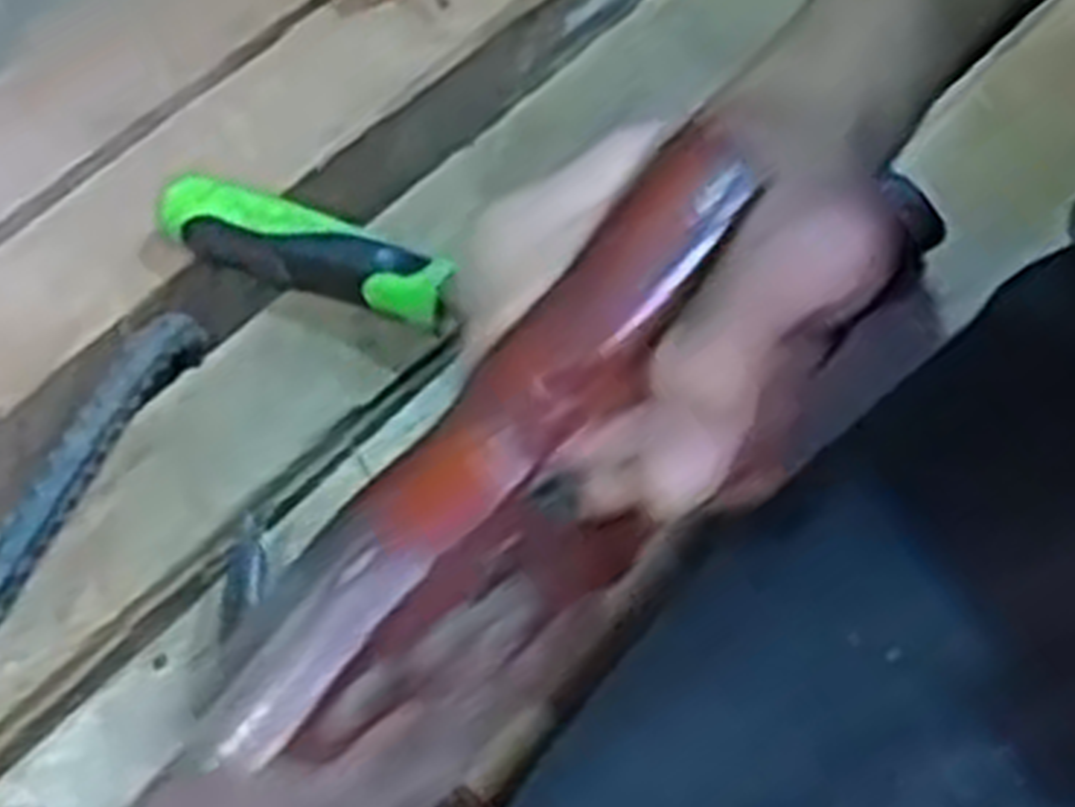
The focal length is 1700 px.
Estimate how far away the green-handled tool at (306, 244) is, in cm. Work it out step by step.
Edges: (158, 197), (447, 301)
True size across the view ≈ 11.9 cm
Size in the image = √((447 − 158)² + (301 − 197)²) = 307 px
Distance = focal length × true size ÷ size in the image = 1700 × 11.9 ÷ 307 = 65.9 cm
